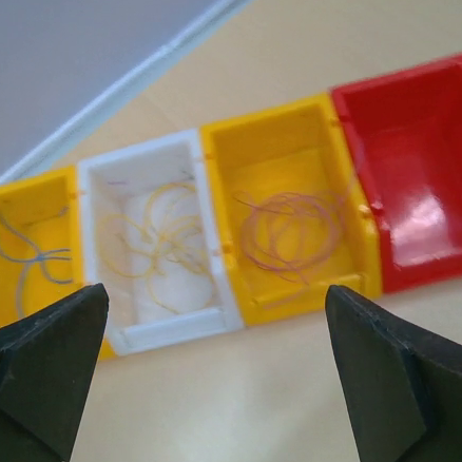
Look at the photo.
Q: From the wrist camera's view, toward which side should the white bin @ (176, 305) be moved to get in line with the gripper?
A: right
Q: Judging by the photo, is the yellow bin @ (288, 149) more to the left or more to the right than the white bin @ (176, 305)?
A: right
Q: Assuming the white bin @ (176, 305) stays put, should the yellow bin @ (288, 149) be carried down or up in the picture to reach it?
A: down
